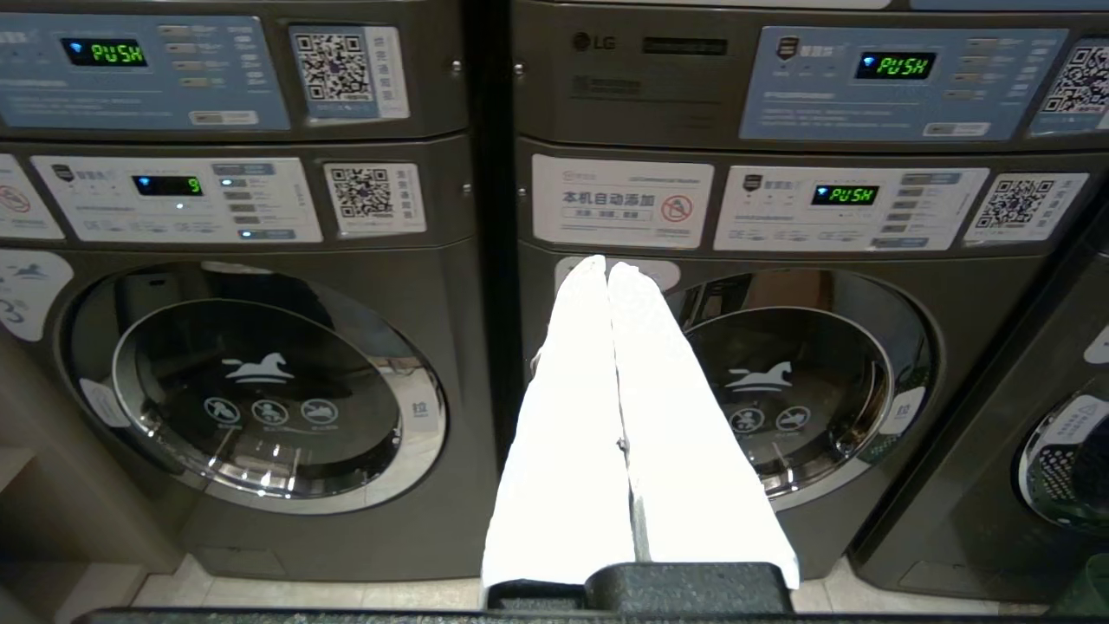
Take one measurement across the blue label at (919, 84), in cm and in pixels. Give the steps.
Physical span ≈ 27.8 cm
Edges: (751, 83), (1038, 85)
Span in pixels = sqrt((1038 - 751)^2 + (85 - 83)^2) = 287 px
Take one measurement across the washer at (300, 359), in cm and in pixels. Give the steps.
Physical span ≈ 62.6 cm
Edges: (38, 364), (484, 357)
Span in pixels = sqrt((484 - 38)^2 + (364 - 357)^2) = 446 px
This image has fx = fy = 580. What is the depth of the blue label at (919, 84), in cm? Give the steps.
Depth = focal length * physical span / span in pixels = 580 * 27.8 / 287 = 56.2 cm
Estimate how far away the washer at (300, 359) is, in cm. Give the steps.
Depth = focal length * physical span / span in pixels = 580 * 62.6 / 446 = 81.4 cm
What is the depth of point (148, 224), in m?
0.636
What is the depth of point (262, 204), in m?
0.621
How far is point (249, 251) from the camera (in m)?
0.660
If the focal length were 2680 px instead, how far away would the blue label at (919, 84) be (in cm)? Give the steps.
Depth = focal length * physical span / span in pixels = 2680 * 27.8 / 287 = 259.6 cm
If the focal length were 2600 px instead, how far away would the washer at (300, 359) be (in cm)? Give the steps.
Depth = focal length * physical span / span in pixels = 2600 * 62.6 / 446 = 364.9 cm
